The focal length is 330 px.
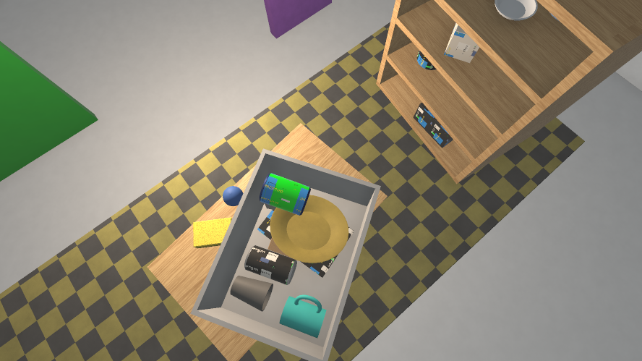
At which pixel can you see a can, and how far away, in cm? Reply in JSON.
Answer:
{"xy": [270, 265], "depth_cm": 81.5}

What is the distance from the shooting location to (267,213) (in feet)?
3.040

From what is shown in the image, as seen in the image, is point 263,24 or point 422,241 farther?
point 263,24

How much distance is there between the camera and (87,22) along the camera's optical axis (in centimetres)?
207.6

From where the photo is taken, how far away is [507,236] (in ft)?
5.240

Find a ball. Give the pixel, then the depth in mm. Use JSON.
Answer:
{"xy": [232, 195], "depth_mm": 890}

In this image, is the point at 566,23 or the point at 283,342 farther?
the point at 283,342

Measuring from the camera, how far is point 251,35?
2.023 metres

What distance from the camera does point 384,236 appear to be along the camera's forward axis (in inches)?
35.55

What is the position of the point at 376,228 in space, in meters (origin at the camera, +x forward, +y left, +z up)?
(0.911, -0.153, -0.133)

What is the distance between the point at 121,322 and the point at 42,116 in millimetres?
1340

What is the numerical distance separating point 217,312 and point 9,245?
1561 mm

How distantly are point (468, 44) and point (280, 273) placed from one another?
674 millimetres

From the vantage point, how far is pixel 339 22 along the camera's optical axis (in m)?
2.042

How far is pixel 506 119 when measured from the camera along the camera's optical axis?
2.291 feet

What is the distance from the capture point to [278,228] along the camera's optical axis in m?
0.789

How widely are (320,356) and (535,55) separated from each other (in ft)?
2.342

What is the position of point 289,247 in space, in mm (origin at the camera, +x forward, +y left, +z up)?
(763, 73, -155)

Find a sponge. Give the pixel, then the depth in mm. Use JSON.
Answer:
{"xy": [210, 232], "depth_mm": 886}

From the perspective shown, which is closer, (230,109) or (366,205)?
(366,205)
